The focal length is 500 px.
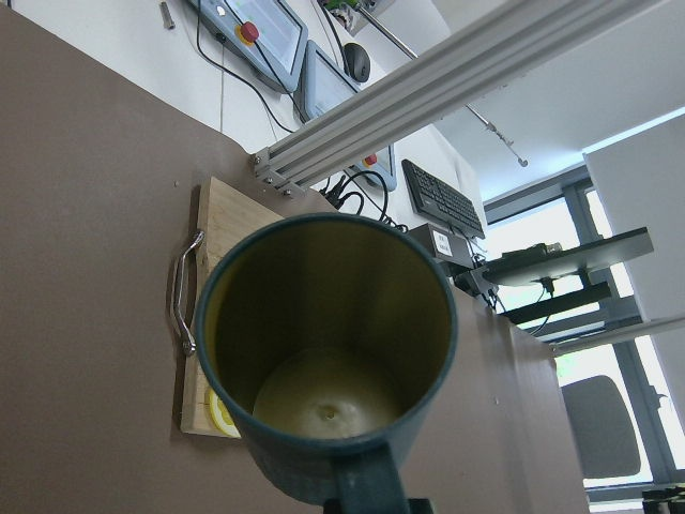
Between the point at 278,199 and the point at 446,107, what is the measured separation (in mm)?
219

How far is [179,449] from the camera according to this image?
0.382m

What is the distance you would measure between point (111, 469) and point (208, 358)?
0.245 meters

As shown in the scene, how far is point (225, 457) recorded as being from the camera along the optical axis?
41.5 cm

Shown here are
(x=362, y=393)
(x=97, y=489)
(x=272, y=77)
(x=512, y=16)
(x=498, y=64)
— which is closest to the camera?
(x=362, y=393)

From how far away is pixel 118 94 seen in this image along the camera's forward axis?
1.462 ft

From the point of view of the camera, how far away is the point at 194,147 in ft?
1.651

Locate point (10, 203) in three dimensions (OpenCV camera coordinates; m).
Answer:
(-0.226, -0.038, 0.337)

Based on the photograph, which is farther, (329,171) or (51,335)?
(329,171)

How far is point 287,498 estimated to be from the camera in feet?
1.495

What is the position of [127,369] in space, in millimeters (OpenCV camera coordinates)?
(-159, 81, 368)

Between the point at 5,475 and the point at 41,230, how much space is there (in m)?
0.159

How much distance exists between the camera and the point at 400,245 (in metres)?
0.173

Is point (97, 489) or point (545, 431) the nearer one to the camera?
point (97, 489)

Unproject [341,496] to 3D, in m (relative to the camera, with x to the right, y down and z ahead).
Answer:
(0.000, 0.058, 0.122)

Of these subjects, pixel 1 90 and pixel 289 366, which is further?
pixel 1 90

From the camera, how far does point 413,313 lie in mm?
185

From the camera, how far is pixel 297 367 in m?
0.221

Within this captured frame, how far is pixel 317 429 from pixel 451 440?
0.624 meters

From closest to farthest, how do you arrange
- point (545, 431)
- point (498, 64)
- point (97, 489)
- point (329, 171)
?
point (97, 489) → point (498, 64) → point (329, 171) → point (545, 431)

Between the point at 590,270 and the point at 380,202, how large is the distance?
0.519m

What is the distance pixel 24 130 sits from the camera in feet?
1.191

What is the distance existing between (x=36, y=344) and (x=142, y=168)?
0.182 meters
